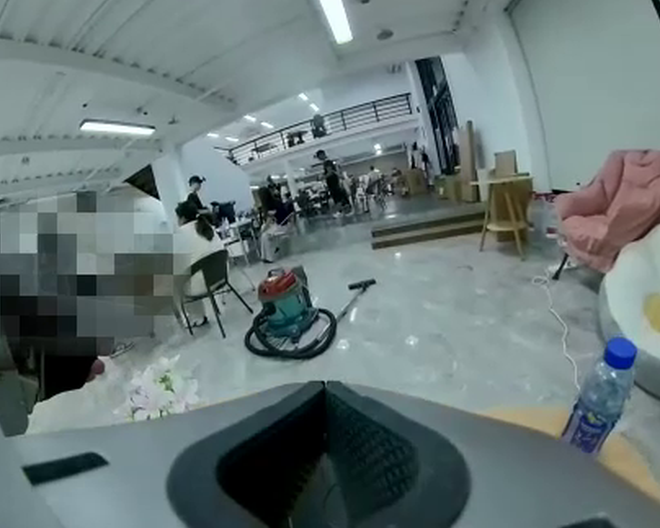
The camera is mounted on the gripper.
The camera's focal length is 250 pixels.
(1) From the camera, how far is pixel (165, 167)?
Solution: 4.24 m
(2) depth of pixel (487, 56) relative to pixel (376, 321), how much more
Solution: 0.58 m
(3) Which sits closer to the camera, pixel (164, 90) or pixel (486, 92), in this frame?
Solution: pixel (164, 90)
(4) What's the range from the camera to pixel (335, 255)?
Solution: 3.54 m
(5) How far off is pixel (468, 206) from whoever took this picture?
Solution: 3.48 m
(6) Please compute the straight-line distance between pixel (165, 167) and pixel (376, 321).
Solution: 5.03 m
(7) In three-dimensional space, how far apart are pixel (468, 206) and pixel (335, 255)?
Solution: 2.18 m
